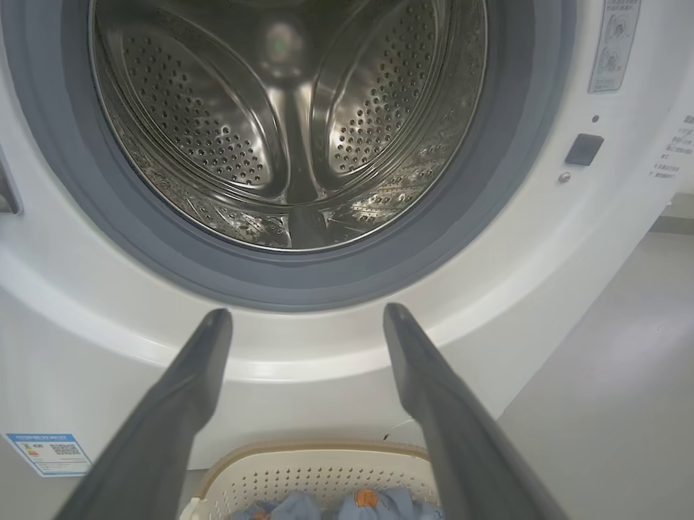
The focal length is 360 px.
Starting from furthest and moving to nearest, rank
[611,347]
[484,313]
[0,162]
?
[611,347], [484,313], [0,162]

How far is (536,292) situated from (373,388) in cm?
18.8

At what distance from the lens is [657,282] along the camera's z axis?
1007mm

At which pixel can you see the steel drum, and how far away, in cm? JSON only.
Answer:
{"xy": [289, 123], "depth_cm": 52.9}

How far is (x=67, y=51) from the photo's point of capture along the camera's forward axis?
0.169 metres

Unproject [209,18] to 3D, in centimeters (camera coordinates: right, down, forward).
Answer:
(-17.6, -31.0, 42.5)

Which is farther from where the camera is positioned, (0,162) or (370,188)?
(370,188)

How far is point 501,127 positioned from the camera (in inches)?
10.10

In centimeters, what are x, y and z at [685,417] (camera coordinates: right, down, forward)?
(60.7, 28.2, 66.0)

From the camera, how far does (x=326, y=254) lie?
1.136 ft

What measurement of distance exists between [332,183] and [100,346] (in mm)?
417

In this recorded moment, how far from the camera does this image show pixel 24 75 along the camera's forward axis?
16.3cm

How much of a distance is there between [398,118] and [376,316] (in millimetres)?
355

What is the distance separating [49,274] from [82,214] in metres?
0.066

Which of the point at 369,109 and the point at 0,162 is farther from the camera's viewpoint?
the point at 369,109

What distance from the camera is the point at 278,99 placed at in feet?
1.652

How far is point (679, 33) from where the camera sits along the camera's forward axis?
0.692ft

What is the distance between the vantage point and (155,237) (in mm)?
247
